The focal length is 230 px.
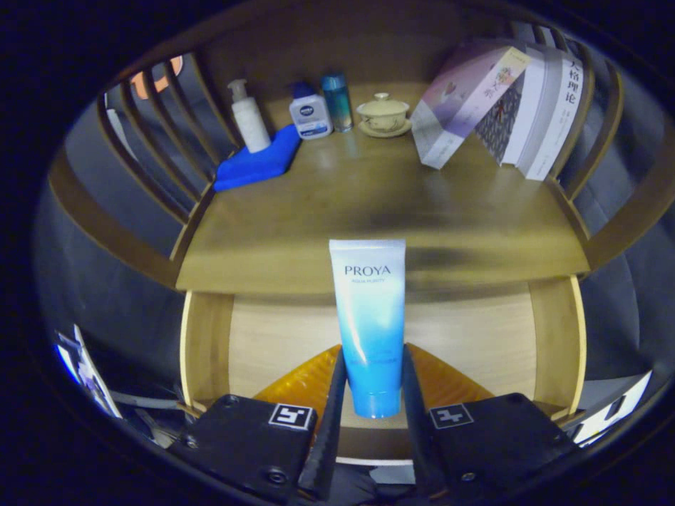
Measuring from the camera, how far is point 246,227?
27.7cm

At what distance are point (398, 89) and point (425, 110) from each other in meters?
0.080

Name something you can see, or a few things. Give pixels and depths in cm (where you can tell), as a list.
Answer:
- slim blue bottle (337, 102): 29.9 cm
- saucer (392, 134): 30.3 cm
- blue cap (301, 90)
- drawer (203, 346): 25.5 cm
- counter (378, 204): 24.7 cm
- blue-and-white tube (369, 318): 10.9 cm

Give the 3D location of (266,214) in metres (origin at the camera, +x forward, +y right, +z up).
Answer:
(0.280, -0.091, 0.055)

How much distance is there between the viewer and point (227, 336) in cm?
31.2

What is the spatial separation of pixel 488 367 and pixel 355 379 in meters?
0.222

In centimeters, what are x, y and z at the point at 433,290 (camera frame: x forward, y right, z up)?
(18.4, 8.2, -3.7)

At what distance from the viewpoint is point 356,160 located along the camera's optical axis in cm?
30.1

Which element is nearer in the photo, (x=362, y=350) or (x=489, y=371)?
(x=362, y=350)

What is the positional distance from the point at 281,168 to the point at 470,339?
0.379 m

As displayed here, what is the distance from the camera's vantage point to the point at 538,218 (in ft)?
0.607

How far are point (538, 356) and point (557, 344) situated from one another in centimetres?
4.6

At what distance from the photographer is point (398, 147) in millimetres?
300

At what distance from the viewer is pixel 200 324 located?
0.264 m

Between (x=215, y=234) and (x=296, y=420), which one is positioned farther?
(x=215, y=234)

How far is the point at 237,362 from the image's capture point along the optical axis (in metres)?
0.292

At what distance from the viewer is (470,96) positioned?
0.147 meters

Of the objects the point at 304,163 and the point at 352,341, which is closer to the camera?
the point at 352,341
